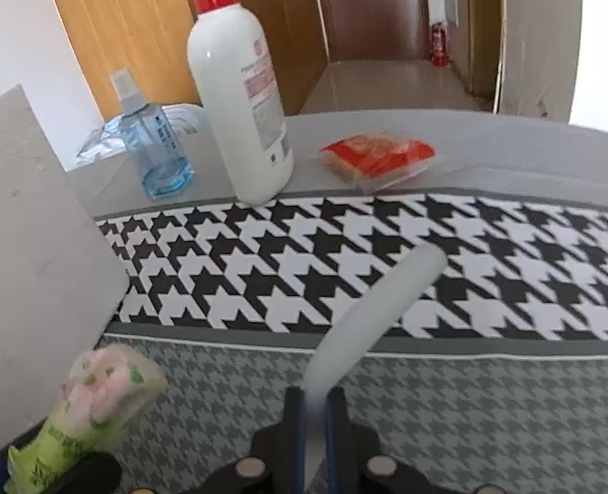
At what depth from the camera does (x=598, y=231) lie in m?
0.18

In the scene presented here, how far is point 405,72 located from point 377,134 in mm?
3035

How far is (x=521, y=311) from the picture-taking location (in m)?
0.15

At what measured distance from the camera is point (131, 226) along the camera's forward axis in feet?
0.93

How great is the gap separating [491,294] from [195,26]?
22.3 cm

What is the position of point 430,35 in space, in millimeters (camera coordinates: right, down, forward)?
(1185, -2120, 2868)

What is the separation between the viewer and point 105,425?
0.320 ft

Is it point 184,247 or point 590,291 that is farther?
point 184,247

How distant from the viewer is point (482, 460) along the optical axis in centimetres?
10.9

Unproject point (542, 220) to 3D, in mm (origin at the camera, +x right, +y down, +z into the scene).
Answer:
(159, -25, 201)

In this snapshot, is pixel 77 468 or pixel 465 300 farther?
pixel 465 300

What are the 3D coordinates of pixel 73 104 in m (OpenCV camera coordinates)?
(-0.956, -0.644, 1.184)

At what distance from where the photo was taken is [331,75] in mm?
2964

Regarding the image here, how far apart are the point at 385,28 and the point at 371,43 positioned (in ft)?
0.71

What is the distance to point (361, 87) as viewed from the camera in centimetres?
260.4

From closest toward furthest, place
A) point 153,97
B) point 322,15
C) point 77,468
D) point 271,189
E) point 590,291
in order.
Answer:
point 77,468 → point 590,291 → point 271,189 → point 153,97 → point 322,15

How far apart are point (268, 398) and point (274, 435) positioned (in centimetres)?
6.4

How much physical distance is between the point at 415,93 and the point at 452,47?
2.799 ft

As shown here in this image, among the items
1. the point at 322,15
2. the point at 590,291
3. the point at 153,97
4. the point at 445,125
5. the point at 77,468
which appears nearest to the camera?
the point at 77,468

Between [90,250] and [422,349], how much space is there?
0.632ft

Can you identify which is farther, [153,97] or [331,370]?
[153,97]

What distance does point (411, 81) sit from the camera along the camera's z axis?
8.544 ft

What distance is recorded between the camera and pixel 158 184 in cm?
28.7
